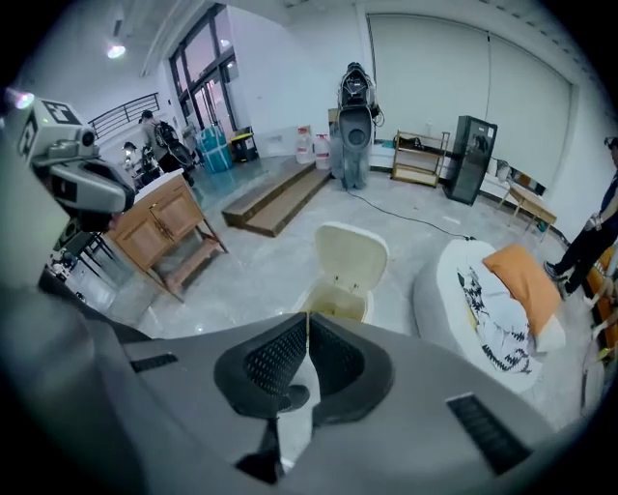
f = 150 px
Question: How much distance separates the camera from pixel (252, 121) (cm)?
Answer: 235.7 centimetres

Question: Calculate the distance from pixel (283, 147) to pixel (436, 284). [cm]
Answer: 297.0 centimetres

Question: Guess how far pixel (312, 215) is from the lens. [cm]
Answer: 145.1 centimetres

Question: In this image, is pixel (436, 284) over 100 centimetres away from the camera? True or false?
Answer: False

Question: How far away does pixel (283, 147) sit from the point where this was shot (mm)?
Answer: 2431 millimetres

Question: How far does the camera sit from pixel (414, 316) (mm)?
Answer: 666 millimetres

